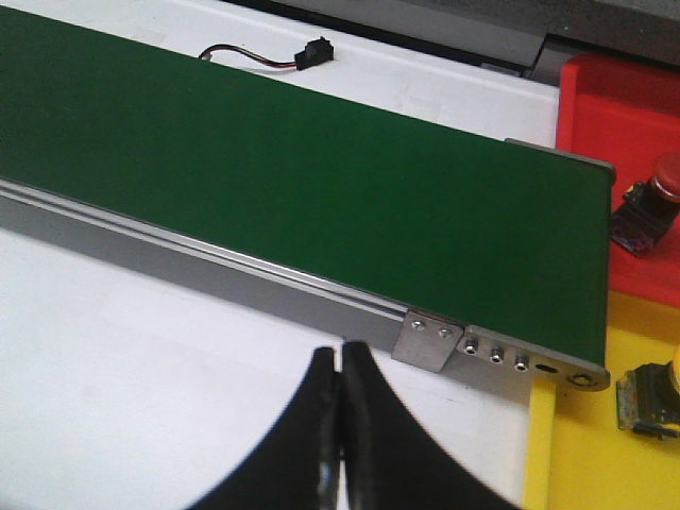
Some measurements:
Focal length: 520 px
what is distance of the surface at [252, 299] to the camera 37.0 centimetres
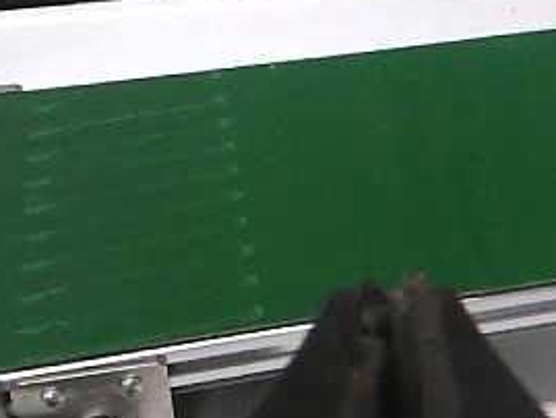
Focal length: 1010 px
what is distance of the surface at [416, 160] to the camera 40.5 centimetres
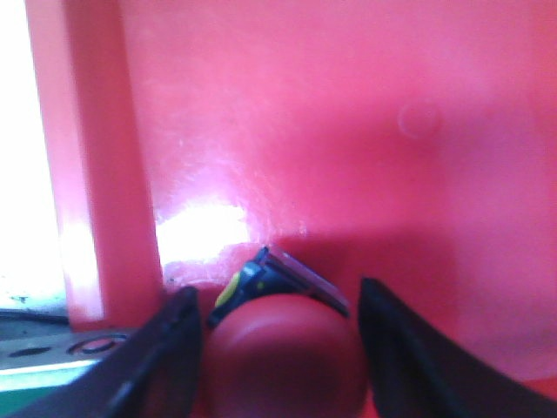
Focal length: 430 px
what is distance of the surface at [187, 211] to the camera 17.5 centimetres
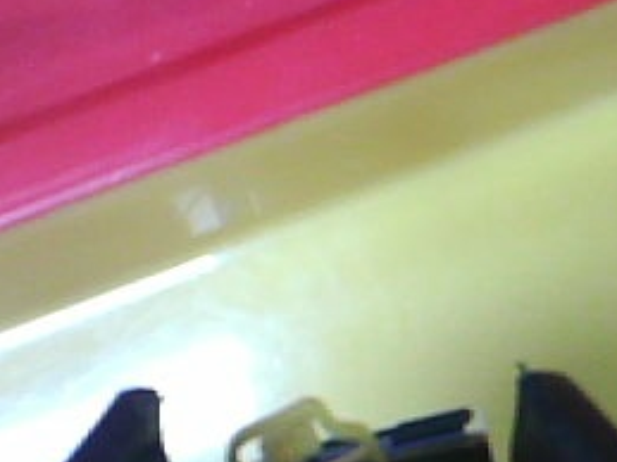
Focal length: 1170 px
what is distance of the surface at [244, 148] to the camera 18.9 centimetres
